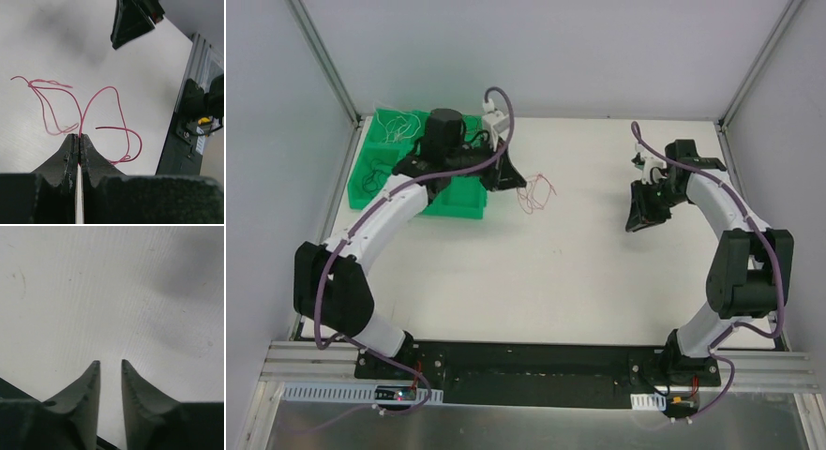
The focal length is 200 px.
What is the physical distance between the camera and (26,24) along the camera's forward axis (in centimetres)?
39.2

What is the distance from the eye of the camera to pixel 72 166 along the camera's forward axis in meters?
0.084

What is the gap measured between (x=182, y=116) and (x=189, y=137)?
0.188 feet

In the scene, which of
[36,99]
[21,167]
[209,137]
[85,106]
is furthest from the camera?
[209,137]

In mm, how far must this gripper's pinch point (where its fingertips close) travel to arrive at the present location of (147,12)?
267

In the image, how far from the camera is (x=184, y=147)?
55.7 cm

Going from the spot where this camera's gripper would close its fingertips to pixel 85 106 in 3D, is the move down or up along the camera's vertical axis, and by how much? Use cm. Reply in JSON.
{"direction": "up", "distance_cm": 3.2}

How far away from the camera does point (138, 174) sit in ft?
1.512

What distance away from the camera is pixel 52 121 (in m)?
0.379

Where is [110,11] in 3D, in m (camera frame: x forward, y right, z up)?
(0.541, -0.005, 0.267)

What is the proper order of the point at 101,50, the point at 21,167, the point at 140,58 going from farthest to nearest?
the point at 140,58 → the point at 101,50 → the point at 21,167

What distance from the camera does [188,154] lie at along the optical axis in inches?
21.97

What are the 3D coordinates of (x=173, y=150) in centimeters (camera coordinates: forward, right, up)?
(53.6, 15.3, -9.6)

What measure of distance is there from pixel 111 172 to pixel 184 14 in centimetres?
74.9

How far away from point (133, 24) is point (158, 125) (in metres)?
0.269

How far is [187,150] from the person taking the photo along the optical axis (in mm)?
562

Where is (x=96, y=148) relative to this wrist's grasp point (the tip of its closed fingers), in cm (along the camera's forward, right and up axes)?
(27.2, -0.8, -5.7)

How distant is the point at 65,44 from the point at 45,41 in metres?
0.046

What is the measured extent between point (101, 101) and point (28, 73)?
0.169m

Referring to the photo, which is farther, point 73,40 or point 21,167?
point 73,40

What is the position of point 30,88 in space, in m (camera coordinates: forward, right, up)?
(0.369, -0.157, 0.046)

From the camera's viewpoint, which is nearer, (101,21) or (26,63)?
(26,63)

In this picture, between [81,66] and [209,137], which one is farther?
[209,137]

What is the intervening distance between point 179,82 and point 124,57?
0.196 meters

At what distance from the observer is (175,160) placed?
0.530 metres

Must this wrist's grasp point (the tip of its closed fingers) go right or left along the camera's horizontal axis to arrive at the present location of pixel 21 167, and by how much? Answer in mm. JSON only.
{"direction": "left", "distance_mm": 132}

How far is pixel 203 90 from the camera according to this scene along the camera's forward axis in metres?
0.659
